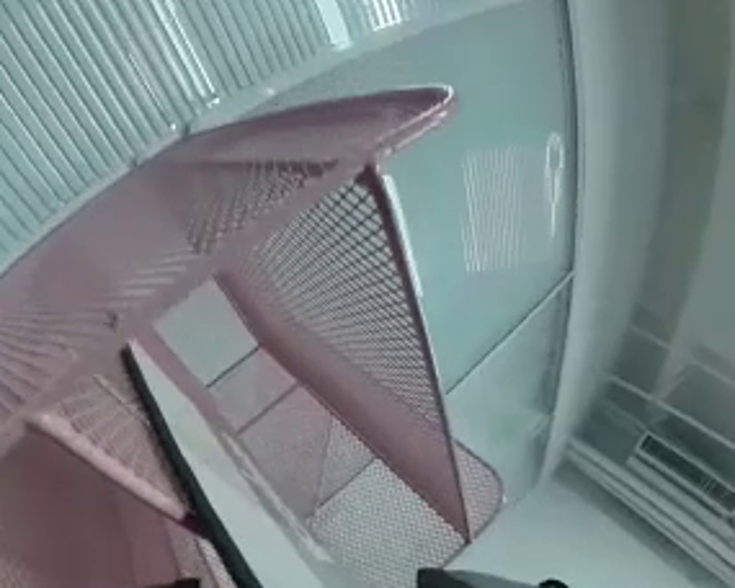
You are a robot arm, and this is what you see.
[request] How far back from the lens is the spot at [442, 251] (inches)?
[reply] Its depth is about 42.7 in.
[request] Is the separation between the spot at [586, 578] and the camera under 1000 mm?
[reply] nope
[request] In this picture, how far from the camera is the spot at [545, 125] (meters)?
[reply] It's 1.204 m away.
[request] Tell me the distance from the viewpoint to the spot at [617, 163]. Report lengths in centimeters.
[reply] Its depth is about 160.2 cm.
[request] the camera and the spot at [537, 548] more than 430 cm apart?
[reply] nope
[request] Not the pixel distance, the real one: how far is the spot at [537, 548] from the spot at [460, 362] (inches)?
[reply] Around 94.6 in, point to point.
